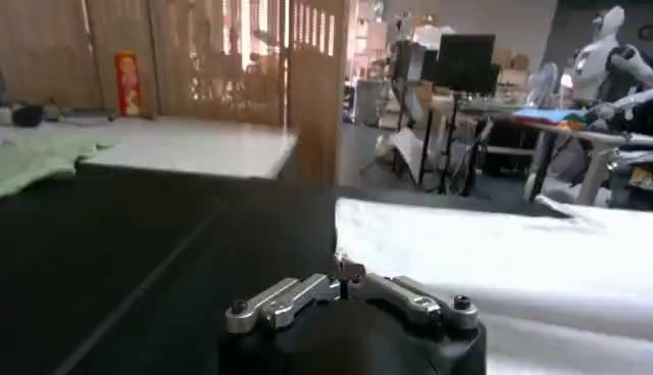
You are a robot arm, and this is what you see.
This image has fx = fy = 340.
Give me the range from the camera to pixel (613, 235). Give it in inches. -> Looks like 17.7 in.
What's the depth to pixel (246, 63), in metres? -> 1.168 m from the camera.
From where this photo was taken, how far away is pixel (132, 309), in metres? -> Estimated at 0.276 m.
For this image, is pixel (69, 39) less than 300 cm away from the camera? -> Yes.
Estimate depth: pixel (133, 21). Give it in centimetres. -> That's 120.2 cm.
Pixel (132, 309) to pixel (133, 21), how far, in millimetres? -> The distance is about 1274 mm.
